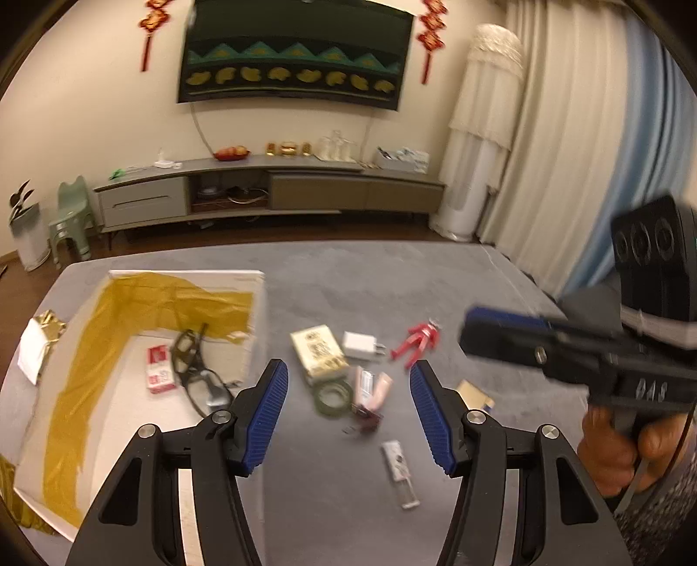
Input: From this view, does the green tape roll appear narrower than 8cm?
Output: Yes
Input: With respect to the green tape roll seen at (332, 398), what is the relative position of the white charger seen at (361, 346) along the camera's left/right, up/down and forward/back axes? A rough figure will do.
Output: Right by 4cm, up by 6cm and forward by 5cm
